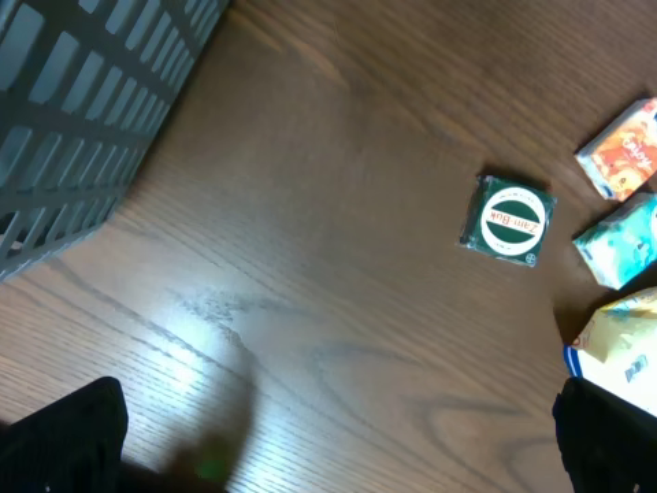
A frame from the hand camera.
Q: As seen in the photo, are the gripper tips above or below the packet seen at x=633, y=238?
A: below
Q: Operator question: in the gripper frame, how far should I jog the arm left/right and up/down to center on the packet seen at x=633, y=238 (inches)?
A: right 9.7 / down 3.3
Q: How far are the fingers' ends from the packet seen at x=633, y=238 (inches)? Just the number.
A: 14.6
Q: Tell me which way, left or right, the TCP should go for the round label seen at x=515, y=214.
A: right
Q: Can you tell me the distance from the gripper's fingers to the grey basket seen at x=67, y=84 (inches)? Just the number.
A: 6.4
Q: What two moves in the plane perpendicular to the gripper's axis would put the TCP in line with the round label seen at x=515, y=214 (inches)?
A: right 5.7 / down 2.5
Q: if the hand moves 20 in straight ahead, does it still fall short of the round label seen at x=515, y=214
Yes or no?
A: no
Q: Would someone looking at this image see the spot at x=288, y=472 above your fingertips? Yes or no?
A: no
